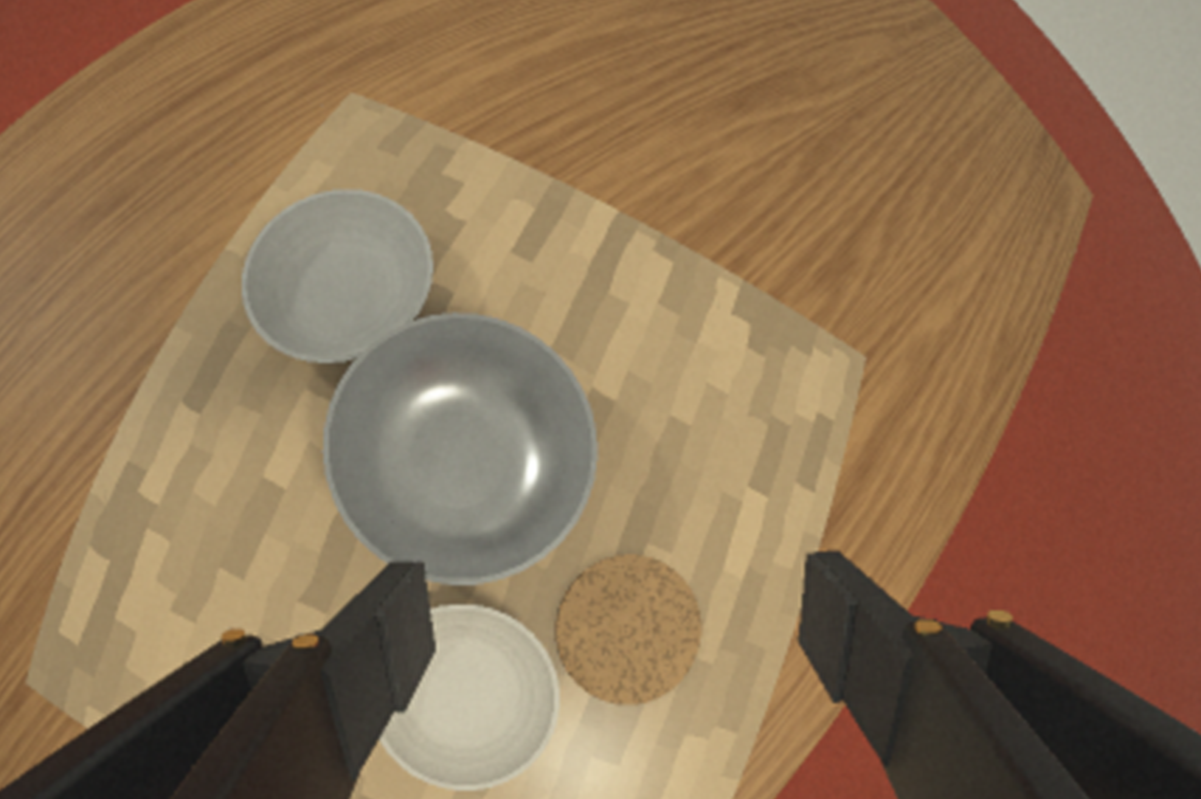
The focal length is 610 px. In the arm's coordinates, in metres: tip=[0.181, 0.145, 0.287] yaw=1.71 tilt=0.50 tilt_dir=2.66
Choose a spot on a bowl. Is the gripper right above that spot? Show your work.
Bowl: pixel (476, 701)
Going straight down, the gripper lands at: (501, 591)
Error right in the picture ≈ -0.016 m
Error up in the picture ≈ -0.062 m
Picture right, in the arm's axes = (cos(yaw), sin(yaw)) = (cos(1.71), sin(1.71)) = (-0.139, 0.990)
Picture up, in the arm's axes = (-sin(yaw), cos(yaw)) = (-0.990, -0.139)
Move = error right * picture right + error up * picture up = -0.016 * (-0.139, 0.990) + (-0.062) * (-0.990, -0.139) = (0.064, -0.007) m
Target = tip + move = (0.181, 0.145) + (0.064, -0.007) = (0.245, 0.138) m
Distance to move = sqrt(0.064^2 + (-0.007)^2) = 0.064 m
Lined up (within 0.02 m)? 0.064 >= 0.02, so no
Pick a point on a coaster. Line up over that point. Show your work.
Coaster: pixel (628, 628)
Going straight down, the gripper lands at: (501, 591)
Error right in the picture ≈ 0.074 m
Error up in the picture ≈ -0.024 m
Picture right, in the arm's axes = (cos(yaw), sin(yaw)) = (cos(1.71), sin(1.71)) = (-0.139, 0.990)
Picture up, in the arm's axes = (-sin(yaw), cos(yaw)) = (-0.990, -0.139)
Move = error right * picture right + error up * picture up = 0.074 * (-0.139, 0.990) + (-0.024) * (-0.990, -0.139) = (0.013, 0.077) m
Target = tip + move = (0.181, 0.145) + (0.013, 0.077) = (0.194, 0.222) m
Distance to move = sqrt(0.013^2 + 0.077^2) = 0.078 m
Already lined up (within 0.02 m)? 0.078 >= 0.02, so no
